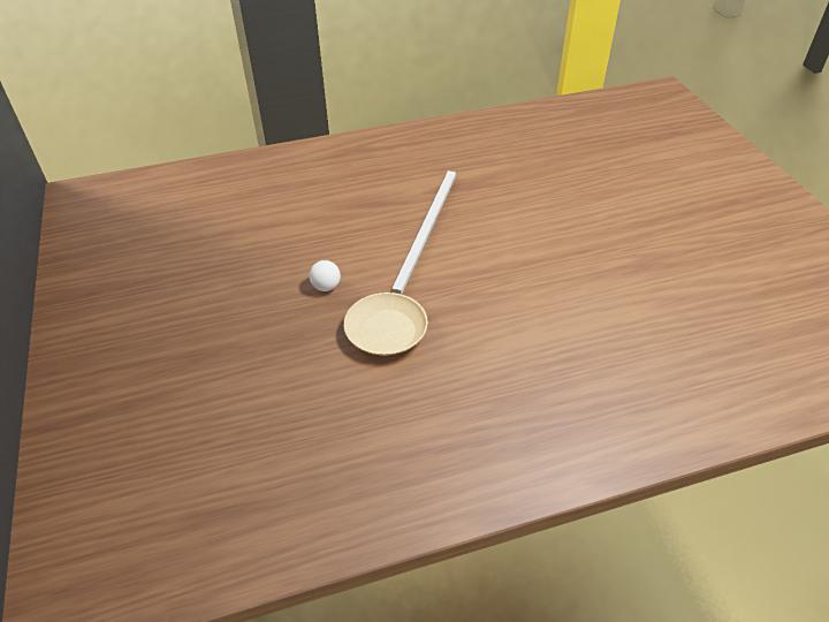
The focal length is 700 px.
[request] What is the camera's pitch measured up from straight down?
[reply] approx. 44 deg
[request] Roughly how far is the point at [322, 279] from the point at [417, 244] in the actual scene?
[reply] approx. 6.5 inches
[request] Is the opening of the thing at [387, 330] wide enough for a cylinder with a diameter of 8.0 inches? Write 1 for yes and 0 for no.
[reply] 0
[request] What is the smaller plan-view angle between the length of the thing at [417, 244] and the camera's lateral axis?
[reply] approx. 73 deg
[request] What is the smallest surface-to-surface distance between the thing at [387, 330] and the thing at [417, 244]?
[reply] approx. 0.9 inches
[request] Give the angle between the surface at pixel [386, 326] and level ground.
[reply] approx. 0 deg
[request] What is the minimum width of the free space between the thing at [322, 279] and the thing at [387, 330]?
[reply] approx. 1.9 inches
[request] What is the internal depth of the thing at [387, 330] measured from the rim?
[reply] approx. 0.7 inches
